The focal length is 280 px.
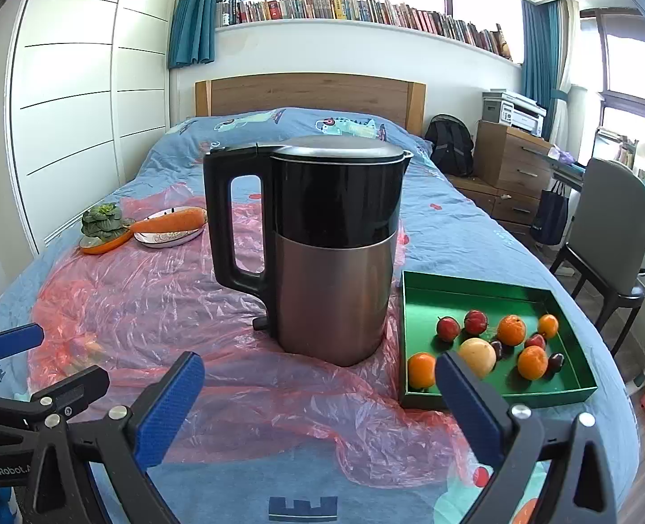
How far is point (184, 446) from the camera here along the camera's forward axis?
199 mm

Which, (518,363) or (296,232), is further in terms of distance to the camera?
(518,363)

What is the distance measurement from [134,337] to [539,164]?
2.128m

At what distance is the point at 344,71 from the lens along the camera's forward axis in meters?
1.503

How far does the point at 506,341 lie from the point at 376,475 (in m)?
0.253

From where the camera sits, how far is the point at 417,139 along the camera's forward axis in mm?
1510

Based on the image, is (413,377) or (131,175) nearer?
(413,377)

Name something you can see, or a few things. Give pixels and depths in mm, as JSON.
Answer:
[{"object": "black-and-steel kettle", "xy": [327, 245], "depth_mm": 232}, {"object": "green tray", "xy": [416, 285], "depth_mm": 425}, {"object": "bedspread", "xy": [282, 487], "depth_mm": 179}]

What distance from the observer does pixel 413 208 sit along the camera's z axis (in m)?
0.754

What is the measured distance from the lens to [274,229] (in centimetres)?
25.5

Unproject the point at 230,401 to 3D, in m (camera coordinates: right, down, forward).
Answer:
(-0.094, 0.141, 0.245)

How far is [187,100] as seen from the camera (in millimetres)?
1602

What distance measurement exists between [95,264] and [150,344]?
30.3 cm

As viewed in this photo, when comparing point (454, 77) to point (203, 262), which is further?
point (454, 77)

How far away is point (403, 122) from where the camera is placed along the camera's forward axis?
5.276 ft

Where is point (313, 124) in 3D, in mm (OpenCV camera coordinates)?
(-44, -681, 1248)

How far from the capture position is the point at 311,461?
0.657 feet

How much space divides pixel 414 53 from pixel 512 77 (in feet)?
2.639
